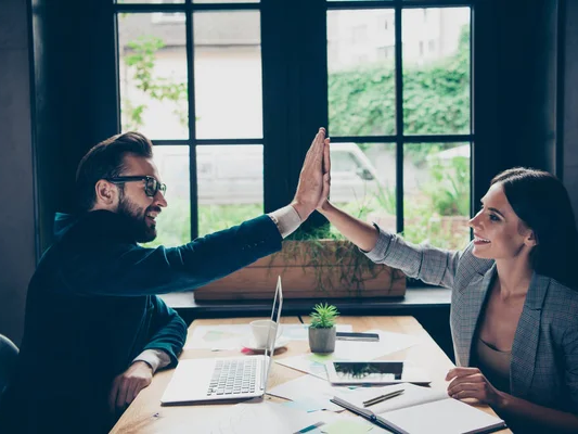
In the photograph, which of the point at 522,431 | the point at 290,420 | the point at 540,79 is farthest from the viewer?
the point at 540,79

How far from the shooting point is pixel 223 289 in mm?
2832

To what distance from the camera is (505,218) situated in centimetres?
209

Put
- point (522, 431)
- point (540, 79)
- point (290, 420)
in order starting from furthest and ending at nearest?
point (540, 79) > point (522, 431) > point (290, 420)

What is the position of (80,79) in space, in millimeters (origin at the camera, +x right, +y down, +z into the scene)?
(-1020, -672, 2952)

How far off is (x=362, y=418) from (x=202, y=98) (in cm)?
199

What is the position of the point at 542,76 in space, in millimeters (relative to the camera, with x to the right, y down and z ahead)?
(1189, -658, 2809)

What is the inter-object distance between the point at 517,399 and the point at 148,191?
52.8 inches

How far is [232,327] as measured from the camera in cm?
246

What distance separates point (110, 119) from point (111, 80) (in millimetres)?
193

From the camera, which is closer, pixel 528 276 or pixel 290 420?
pixel 290 420

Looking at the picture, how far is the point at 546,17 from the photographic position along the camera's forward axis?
2784 mm

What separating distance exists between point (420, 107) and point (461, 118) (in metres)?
0.22

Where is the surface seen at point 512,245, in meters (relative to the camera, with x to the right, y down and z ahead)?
(0.78, 0.10, 2.09)

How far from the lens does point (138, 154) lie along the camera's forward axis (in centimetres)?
205

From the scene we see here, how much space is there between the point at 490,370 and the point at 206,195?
1.62 metres

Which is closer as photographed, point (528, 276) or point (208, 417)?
point (208, 417)

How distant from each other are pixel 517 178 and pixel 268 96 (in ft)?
4.47

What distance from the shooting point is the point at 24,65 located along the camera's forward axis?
2658 millimetres

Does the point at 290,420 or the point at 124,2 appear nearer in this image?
the point at 290,420

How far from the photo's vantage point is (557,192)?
203cm

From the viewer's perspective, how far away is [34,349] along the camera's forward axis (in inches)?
72.1

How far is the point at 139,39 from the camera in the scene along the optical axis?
3036 millimetres
